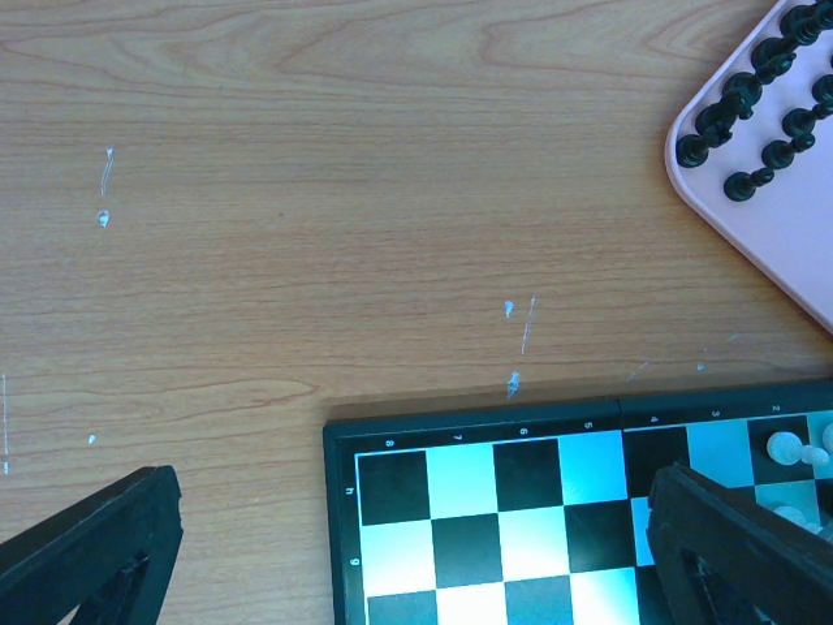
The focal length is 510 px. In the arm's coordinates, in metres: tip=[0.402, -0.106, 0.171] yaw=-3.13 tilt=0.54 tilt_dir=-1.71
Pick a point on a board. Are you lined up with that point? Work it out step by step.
Board: at (487, 517)
Going straight down, the gripper lands at: (389, 419)
Offset right in the picture ≈ 0.045 m
Offset up in the picture ≈ -0.046 m
Picture right, in the arm's axes = (cos(yaw), sin(yaw)) = (cos(-3.13), sin(-3.13)) = (-1.000, -0.012)
Picture up, in the arm's axes = (-sin(yaw), cos(yaw)) = (0.012, -1.000)
Move = offset right × picture right + offset up × picture up = 0.045 × (-1.000, -0.012) + (-0.046) × (0.012, -1.000) = (-0.046, 0.045) m
Goal = tip + move = (0.402, -0.106) + (-0.046, 0.045) = (0.356, -0.061) m
Distance to move = √((-0.046)² + 0.045²) = 0.064 m
Lined up (within 0.02 m)? 0.064 ≥ 0.02, so no
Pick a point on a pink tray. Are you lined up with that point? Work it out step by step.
Pink tray: at (782, 228)
Going straight down, the gripper lands at: (389, 419)
Offset right in the picture ≈ 0.211 m
Offset up in the picture ≈ 0.097 m
Picture right, in the arm's axes = (cos(yaw), sin(yaw)) = (cos(-3.13), sin(-3.13)) = (-1.000, -0.012)
Picture up, in the arm's axes = (-sin(yaw), cos(yaw)) = (0.012, -1.000)
Move = offset right × picture right + offset up × picture up = 0.211 × (-1.000, -0.012) + 0.097 × (0.012, -1.000) = (-0.210, -0.100) m
Goal = tip + move = (0.402, -0.106) + (-0.210, -0.100) = (0.192, -0.206) m
Distance to move = √((-0.210)² + (-0.100)²) = 0.233 m
Lined up (within 0.02 m)? 0.233 ≥ 0.02, so no
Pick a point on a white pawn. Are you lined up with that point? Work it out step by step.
White pawn: at (785, 448)
Going straight down, the gripper lands at: (389, 419)
Offset right in the picture ≈ 0.192 m
Offset up in the picture ≈ -0.016 m
Picture right, in the arm's axes = (cos(yaw), sin(yaw)) = (cos(-3.13), sin(-3.13)) = (-1.000, -0.012)
Picture up, in the arm's axes = (-sin(yaw), cos(yaw)) = (0.012, -1.000)
Move = offset right × picture right + offset up × picture up = 0.192 × (-1.000, -0.012) + (-0.016) × (0.012, -1.000) = (-0.192, 0.014) m
Goal = tip + move = (0.402, -0.106) + (-0.192, 0.014) = (0.210, -0.092) m
Distance to move = √((-0.192)² + 0.014²) = 0.193 m
Lined up (within 0.02 m)? 0.193 ≥ 0.02, so no
